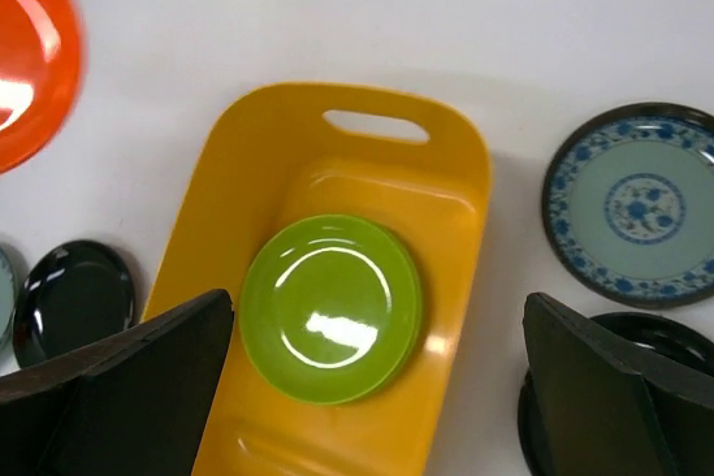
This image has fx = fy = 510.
If you covered the half of the photo that doesn't show the part of the orange plate seen at (24, 29), which half would stay visible, right or left?
a) right b) left
Answer:
b)
In a left-right mirrored copy of this photo, which side shows the orange plate seen at (24, 29), right or left?
a) right b) left
Answer:
a)
